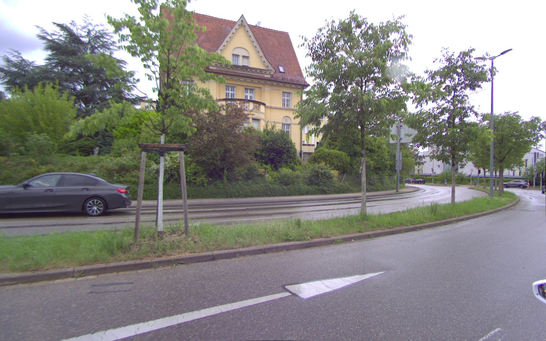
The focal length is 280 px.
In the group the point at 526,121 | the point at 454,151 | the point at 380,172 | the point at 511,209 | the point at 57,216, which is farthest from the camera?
the point at 380,172

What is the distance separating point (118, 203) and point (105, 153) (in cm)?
1190

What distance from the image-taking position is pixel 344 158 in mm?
27972

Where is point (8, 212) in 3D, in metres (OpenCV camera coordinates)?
(-8.14, 1.19, 8.56)

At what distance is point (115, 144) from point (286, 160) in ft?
41.2

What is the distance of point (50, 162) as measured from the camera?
1523 centimetres

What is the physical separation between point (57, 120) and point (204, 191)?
10.1 metres

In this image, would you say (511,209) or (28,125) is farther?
(28,125)

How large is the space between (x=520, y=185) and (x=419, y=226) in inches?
2280

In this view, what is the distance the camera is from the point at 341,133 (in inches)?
318

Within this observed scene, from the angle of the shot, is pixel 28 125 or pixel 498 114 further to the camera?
pixel 498 114

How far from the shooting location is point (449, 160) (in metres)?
12.2

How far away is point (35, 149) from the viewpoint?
1476 centimetres

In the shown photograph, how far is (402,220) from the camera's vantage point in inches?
332

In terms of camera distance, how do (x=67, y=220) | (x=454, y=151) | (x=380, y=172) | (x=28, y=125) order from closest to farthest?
(x=67, y=220) → (x=454, y=151) → (x=28, y=125) → (x=380, y=172)

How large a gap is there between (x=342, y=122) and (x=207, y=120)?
1100 centimetres

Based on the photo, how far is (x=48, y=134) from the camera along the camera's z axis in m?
16.9

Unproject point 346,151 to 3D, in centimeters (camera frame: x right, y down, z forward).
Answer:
(771, -224, 3017)

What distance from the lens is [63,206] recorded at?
910cm

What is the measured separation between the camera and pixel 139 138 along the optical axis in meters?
16.3

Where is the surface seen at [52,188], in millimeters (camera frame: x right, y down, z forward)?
(-7100, 495, 8928)

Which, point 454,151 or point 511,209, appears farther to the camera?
point 511,209

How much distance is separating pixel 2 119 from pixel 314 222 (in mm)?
19533
